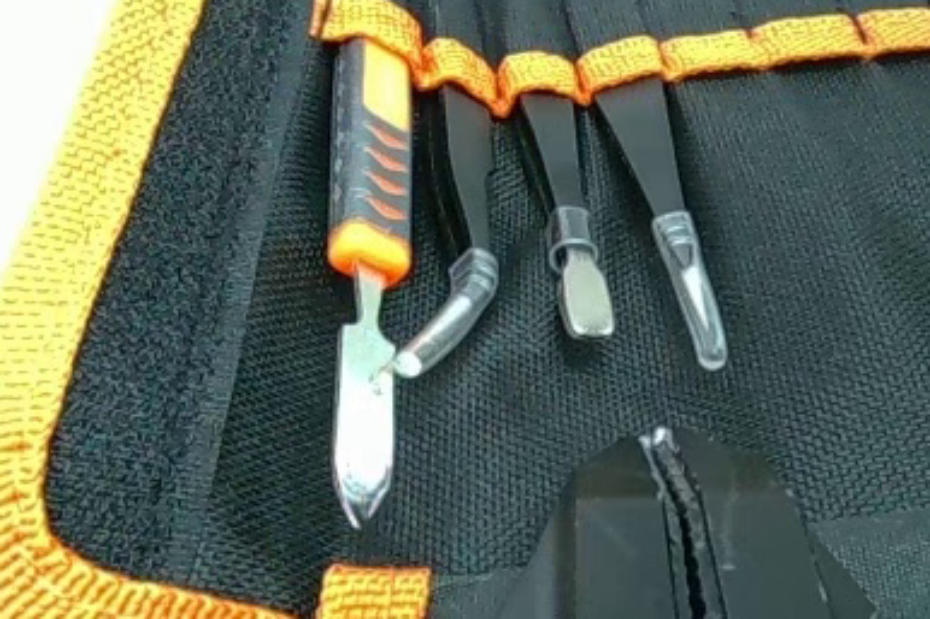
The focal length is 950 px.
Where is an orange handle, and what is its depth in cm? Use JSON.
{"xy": [367, 222], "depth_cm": 12.2}
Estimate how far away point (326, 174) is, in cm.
13.1
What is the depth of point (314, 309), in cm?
11.8
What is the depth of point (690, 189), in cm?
13.7
